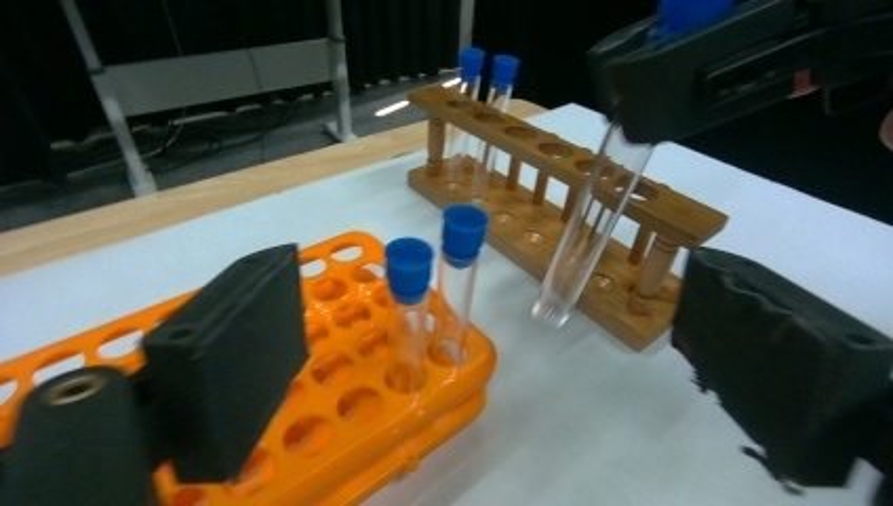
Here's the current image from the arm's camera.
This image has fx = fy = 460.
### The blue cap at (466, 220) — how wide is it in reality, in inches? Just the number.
0.5

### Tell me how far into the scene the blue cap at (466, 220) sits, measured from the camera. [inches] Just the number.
6.3

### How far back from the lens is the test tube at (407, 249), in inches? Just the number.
5.9

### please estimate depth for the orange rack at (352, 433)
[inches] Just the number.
6.7

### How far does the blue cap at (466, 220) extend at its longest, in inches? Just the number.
0.9

